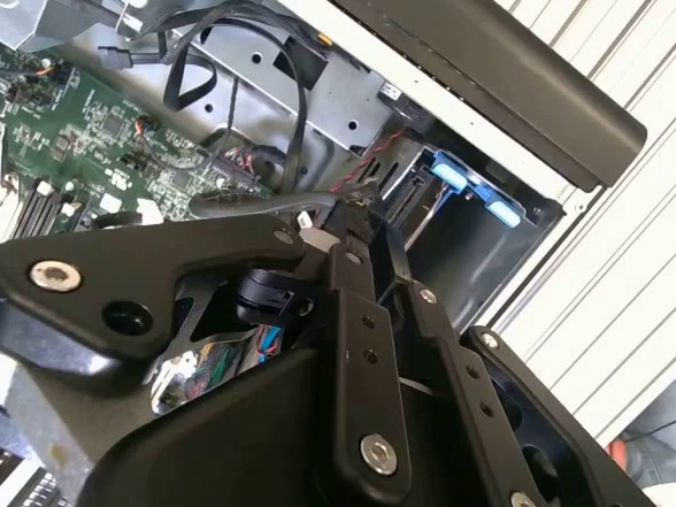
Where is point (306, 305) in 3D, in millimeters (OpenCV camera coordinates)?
(-8, 13, 113)

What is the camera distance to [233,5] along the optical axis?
0.220 metres

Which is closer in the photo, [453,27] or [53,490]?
[453,27]

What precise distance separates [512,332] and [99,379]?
395mm

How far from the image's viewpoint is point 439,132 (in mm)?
211

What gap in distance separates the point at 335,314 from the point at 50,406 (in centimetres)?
4.9

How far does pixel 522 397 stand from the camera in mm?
102

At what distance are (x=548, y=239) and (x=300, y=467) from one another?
172 millimetres

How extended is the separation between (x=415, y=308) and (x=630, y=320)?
1.252ft

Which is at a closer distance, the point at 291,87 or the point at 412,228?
the point at 412,228

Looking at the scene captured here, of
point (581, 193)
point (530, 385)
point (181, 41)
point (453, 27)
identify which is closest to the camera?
point (530, 385)

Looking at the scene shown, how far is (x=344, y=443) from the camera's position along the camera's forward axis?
63mm

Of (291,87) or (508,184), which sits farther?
(291,87)

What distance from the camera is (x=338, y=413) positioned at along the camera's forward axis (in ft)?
0.222

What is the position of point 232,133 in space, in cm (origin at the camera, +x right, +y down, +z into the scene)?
(-7.8, -8.9, 34.0)

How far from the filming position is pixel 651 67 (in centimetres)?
33.4

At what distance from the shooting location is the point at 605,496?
79 millimetres

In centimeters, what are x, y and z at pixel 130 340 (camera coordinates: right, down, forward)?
(-3.0, 1.3, 6.6)

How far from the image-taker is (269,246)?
0.348ft

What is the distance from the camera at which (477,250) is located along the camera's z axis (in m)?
0.260

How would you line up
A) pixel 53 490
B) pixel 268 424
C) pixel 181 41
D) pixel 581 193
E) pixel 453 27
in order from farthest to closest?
pixel 53 490, pixel 181 41, pixel 581 193, pixel 453 27, pixel 268 424

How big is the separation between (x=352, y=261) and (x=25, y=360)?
7.5 centimetres

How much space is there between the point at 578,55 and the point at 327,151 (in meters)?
0.199
